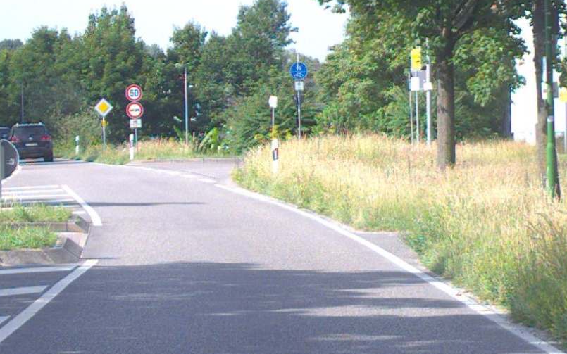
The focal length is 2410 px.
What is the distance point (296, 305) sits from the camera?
20490 mm

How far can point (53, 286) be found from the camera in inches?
899

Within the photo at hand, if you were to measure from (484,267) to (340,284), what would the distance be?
1413 millimetres

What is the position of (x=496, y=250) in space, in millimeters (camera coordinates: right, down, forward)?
(1958, 675, 22124)

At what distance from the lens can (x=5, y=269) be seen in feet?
82.7

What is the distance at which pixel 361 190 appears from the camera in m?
41.0

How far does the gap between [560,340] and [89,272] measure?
8470 mm

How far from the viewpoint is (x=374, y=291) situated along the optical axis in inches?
886

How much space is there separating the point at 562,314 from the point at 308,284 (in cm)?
617

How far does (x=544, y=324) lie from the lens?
18572mm

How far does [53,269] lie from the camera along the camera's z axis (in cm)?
2514

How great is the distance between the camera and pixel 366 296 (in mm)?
21904

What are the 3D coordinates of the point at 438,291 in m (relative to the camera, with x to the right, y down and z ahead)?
(1.44, 1.06, 22.45)

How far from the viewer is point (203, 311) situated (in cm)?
2011

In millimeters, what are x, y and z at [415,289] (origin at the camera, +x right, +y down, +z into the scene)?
(1258, 1064, 22912)
